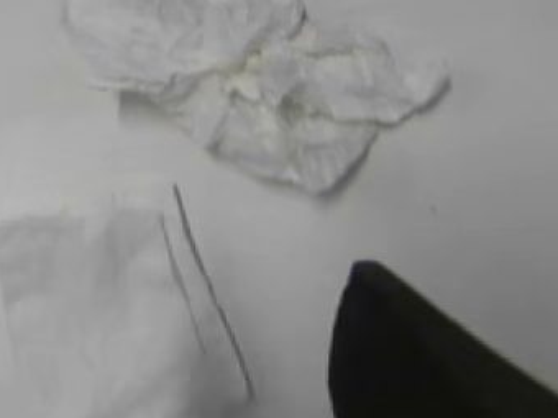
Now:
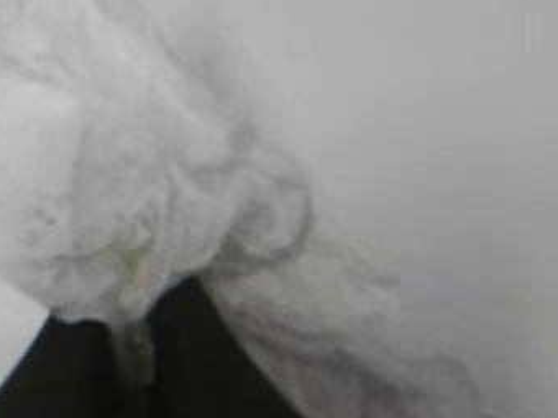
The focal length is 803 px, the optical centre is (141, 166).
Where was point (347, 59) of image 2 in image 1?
out of view
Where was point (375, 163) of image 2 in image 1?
out of view
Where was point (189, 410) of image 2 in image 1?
on the gripper
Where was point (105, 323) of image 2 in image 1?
on the gripper
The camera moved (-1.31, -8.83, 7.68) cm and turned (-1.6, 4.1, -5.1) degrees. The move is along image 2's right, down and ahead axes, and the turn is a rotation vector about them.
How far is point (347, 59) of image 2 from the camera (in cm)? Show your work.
Match in image 1: out of view, so can't triangulate
Estimated depth ≈ 20.5 cm
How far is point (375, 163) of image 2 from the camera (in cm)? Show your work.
Match in image 1: out of view, so can't triangulate
Estimated depth ≈ 20.5 cm
